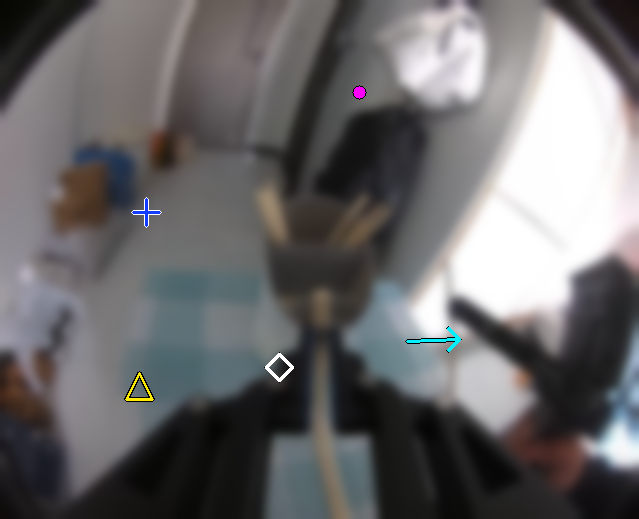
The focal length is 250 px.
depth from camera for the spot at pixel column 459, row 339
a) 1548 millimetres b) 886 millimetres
b

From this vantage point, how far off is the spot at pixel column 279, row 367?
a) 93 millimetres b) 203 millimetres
a

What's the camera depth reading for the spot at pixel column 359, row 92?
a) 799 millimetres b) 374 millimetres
a

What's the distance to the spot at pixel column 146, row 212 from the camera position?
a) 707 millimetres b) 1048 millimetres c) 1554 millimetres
b

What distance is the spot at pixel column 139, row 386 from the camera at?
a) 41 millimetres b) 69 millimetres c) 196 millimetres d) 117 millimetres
c

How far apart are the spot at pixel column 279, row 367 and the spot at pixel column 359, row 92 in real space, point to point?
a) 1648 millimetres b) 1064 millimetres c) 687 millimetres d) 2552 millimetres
b

